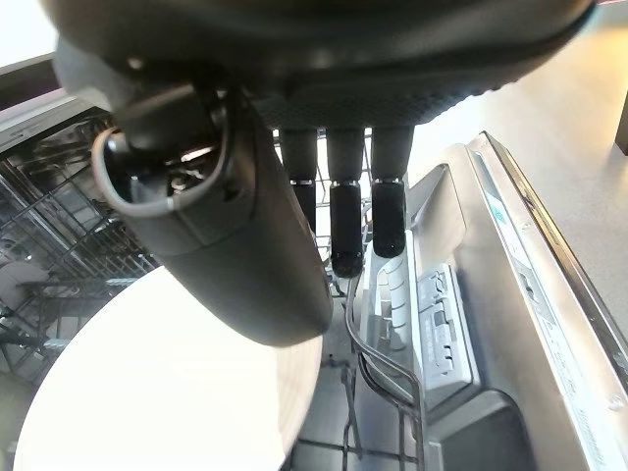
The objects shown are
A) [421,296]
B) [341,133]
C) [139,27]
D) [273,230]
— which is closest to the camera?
[139,27]

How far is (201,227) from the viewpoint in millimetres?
53

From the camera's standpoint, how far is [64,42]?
4.4 centimetres

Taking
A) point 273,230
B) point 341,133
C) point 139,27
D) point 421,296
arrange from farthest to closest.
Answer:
point 421,296 > point 341,133 > point 273,230 > point 139,27

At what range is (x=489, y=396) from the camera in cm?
20.5

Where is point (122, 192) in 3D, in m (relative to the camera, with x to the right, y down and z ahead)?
(-0.034, -0.009, 0.052)

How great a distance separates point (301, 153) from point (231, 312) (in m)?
0.07

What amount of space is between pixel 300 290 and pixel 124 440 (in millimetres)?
195

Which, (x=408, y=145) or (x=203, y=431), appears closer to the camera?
(x=408, y=145)

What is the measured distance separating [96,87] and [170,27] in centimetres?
1.8

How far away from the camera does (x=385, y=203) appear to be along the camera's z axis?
0.13 metres

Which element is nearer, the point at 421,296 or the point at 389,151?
the point at 389,151

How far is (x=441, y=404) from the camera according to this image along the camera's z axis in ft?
0.72

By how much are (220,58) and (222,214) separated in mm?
24

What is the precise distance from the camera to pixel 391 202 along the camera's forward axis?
5.17 inches

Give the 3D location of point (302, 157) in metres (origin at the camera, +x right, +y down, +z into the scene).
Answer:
(-0.004, -0.035, 0.118)

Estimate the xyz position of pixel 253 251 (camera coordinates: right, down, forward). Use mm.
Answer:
(-12, 1, 61)

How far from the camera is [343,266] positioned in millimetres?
133

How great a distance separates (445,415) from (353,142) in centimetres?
20.7

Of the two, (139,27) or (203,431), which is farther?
(203,431)

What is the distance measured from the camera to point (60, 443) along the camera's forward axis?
182 mm

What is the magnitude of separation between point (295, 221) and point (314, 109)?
0.079 feet

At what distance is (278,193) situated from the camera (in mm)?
61
